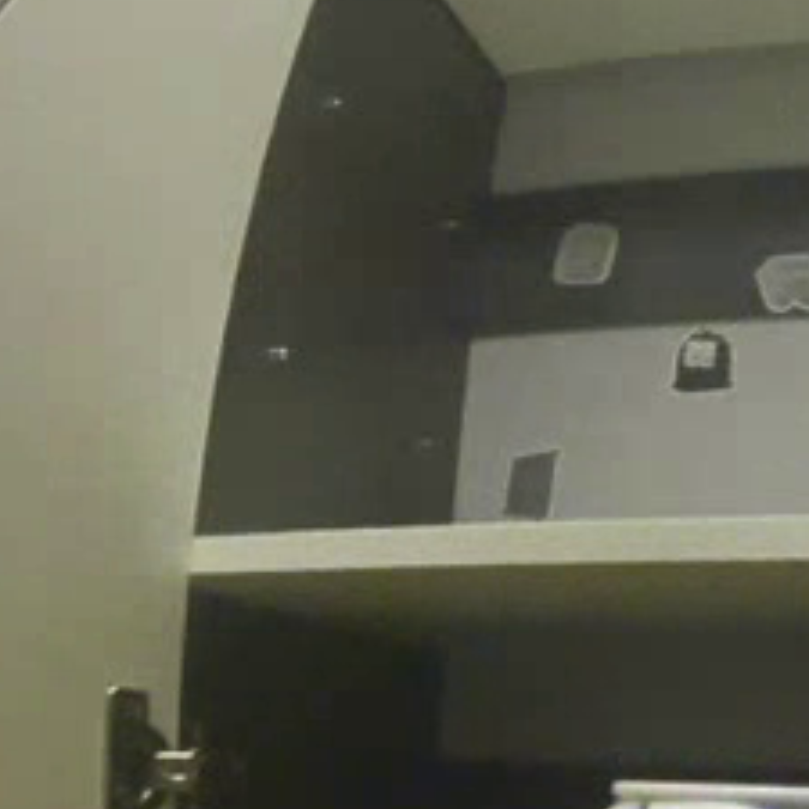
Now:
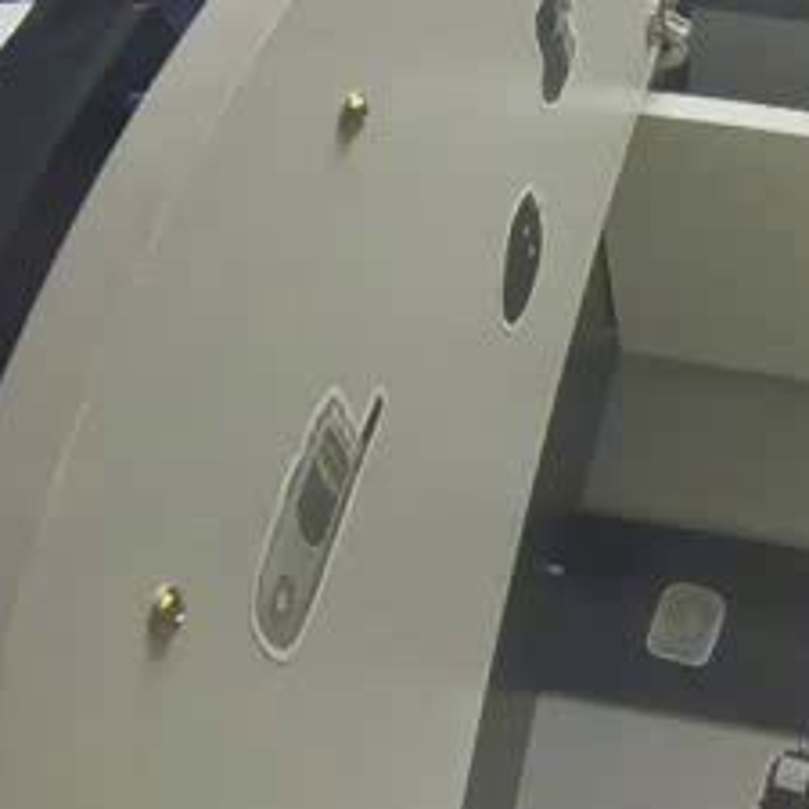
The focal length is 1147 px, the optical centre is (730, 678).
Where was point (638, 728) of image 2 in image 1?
[557, 346]
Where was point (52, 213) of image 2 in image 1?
hidden
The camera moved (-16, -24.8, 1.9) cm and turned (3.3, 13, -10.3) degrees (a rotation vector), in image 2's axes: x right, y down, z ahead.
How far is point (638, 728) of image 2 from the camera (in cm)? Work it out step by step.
In image 1: (557, 346)
Lens distortion: too large to triangulate
Estimated depth ≈ 62.3 cm
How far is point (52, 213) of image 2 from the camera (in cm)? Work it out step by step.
In image 1: hidden, so can't triangulate
Estimated depth ≈ 80.6 cm
